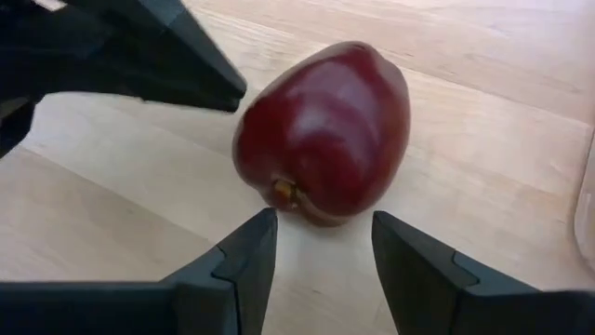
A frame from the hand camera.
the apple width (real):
8.5 centimeters.
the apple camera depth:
10.9 centimeters.
